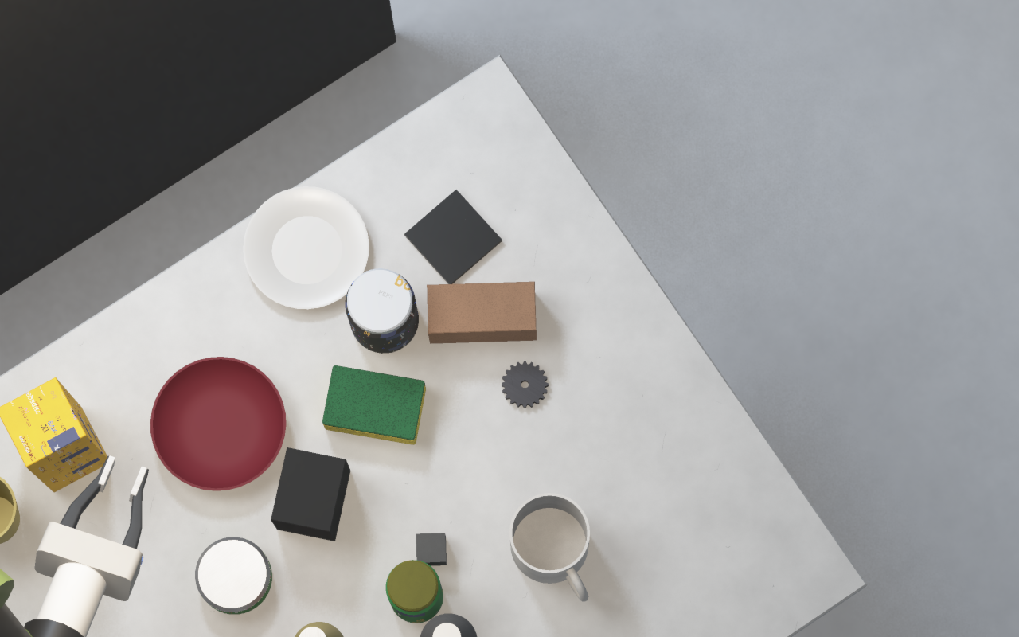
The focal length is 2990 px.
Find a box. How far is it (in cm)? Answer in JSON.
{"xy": [482, 312], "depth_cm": 339.8}
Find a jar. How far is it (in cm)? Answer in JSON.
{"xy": [382, 310], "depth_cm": 334.5}
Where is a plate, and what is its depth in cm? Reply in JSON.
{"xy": [306, 247], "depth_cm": 347.4}
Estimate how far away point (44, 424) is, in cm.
324.6
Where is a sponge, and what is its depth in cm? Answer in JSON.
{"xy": [374, 404], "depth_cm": 339.9}
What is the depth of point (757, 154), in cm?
433.2
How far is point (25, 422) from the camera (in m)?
3.247
